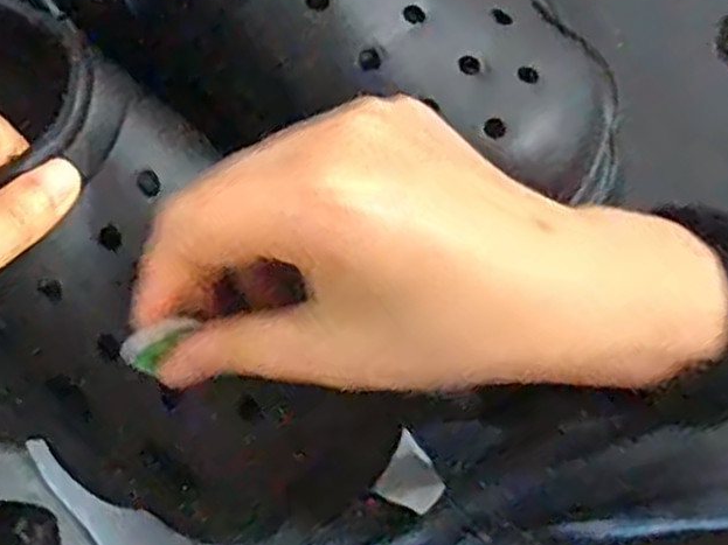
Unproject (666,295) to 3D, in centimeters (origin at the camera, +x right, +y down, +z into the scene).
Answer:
(7.7, 0.7, 24.0)

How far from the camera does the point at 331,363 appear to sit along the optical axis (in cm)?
23.7

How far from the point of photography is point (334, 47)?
0.308m

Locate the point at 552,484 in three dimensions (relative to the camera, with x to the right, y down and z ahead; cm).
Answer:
(10.6, 12.6, 51.7)

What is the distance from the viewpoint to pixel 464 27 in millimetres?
318

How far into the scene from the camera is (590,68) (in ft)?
1.098

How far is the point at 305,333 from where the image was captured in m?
0.237

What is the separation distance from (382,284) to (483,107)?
0.373 ft

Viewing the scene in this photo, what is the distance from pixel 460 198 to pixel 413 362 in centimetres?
4.4

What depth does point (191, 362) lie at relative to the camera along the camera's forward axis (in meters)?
0.250

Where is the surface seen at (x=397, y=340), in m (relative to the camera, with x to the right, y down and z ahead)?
(0.007, 0.018, 0.226)

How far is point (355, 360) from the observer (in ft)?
0.767

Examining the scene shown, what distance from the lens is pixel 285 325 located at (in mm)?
240

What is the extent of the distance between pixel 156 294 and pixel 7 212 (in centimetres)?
5.0

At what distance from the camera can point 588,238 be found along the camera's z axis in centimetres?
23.9
